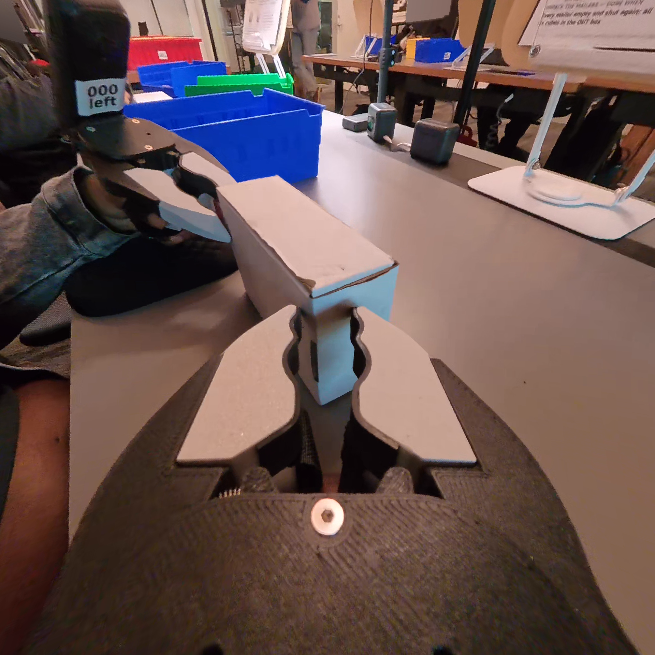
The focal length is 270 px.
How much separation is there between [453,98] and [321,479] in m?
2.26

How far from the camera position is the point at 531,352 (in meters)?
0.23

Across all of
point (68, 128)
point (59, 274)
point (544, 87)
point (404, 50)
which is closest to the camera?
point (68, 128)

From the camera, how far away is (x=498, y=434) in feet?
0.23

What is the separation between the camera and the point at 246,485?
5.8cm

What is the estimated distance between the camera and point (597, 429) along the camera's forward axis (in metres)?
0.19

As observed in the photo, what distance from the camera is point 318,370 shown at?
6.51 inches

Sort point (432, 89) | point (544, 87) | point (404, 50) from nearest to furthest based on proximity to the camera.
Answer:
point (544, 87), point (432, 89), point (404, 50)

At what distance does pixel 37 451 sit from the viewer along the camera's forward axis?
18.9 cm

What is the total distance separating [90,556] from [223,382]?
0.142 feet

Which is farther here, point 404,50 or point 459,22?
point 404,50

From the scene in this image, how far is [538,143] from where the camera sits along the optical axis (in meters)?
0.44

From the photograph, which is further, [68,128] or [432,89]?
[432,89]

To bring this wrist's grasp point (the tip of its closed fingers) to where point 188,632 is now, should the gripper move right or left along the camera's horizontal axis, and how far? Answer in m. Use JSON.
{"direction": "left", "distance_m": 0.019}

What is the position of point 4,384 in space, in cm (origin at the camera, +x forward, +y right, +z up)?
(22.0, -25.9, -4.6)

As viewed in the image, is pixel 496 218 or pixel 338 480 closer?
pixel 338 480

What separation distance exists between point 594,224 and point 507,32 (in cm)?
29.7

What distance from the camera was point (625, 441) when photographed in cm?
18.4

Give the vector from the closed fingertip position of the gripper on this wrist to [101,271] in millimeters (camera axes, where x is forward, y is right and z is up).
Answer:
(136, -230, 49)

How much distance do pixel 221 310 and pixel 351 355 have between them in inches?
6.32

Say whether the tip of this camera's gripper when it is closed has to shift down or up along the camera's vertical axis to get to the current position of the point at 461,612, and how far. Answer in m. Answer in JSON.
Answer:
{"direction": "down", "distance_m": 0.049}

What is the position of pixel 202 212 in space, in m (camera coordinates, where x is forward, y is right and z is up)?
(0.219, -0.100, 0.092)

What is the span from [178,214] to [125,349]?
0.417 feet

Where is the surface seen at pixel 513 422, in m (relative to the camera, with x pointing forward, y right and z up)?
(0.194, 0.132, -0.067)

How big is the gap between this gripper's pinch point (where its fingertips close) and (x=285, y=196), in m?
0.11

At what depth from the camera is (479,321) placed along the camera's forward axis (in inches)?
10.22

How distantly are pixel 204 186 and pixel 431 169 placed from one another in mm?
446
